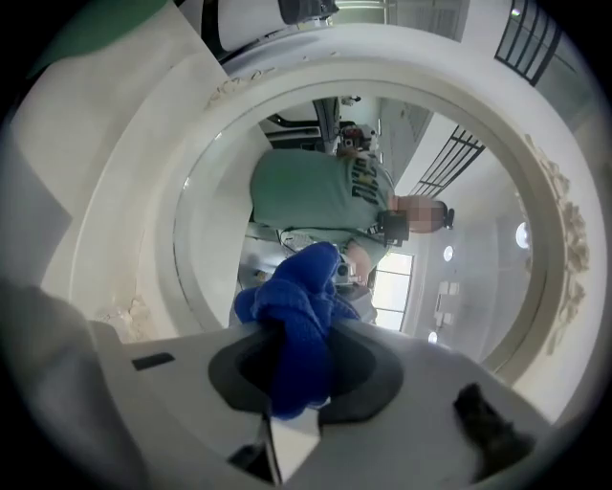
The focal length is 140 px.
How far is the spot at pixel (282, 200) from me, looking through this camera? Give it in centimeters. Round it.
62 centimetres

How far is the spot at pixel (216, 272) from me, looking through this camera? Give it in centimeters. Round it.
47 centimetres

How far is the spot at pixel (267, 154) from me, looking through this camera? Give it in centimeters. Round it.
64 centimetres

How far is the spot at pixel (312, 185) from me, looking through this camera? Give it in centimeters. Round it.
59 centimetres

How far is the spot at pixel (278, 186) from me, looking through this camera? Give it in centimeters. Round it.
61 centimetres

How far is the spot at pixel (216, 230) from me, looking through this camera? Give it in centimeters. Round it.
44 centimetres

